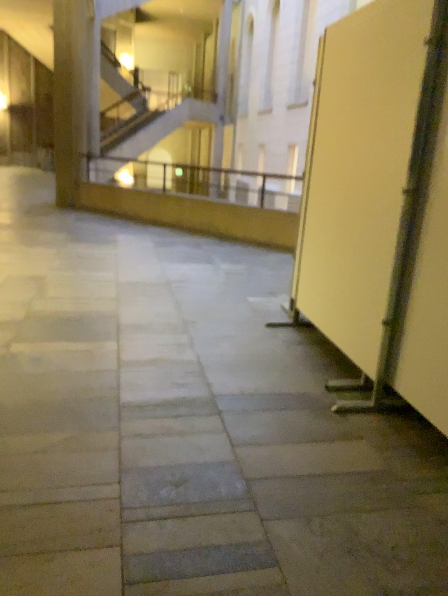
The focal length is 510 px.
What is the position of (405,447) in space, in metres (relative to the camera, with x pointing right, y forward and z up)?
(0.77, 2.19, -0.63)

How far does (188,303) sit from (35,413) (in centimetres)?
185

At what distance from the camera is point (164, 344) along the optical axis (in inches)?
123

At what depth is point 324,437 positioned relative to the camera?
2.22m

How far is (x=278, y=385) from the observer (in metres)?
2.70

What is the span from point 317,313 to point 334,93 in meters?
1.33

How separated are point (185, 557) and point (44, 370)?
1.45 meters

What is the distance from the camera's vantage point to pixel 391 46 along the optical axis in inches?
92.2

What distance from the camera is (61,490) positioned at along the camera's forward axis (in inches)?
69.5

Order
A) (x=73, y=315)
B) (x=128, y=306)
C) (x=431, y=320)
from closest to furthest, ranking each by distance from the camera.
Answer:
(x=431, y=320)
(x=73, y=315)
(x=128, y=306)

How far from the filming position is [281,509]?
1.75 m

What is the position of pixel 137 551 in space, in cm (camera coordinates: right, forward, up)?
(-25, 153, -75)

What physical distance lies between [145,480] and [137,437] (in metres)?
0.29

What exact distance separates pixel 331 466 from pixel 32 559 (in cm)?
111

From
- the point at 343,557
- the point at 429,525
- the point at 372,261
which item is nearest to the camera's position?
the point at 343,557

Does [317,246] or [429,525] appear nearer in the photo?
[429,525]

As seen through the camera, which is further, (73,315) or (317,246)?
(73,315)

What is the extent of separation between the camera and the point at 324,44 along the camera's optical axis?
314 centimetres

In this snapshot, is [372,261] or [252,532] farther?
[372,261]

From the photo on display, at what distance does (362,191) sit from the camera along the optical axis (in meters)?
2.63

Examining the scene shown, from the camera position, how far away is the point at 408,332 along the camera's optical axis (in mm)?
2305

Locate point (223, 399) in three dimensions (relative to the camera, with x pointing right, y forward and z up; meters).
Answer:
(0.00, 2.51, -0.49)

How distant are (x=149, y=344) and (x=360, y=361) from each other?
1239 mm
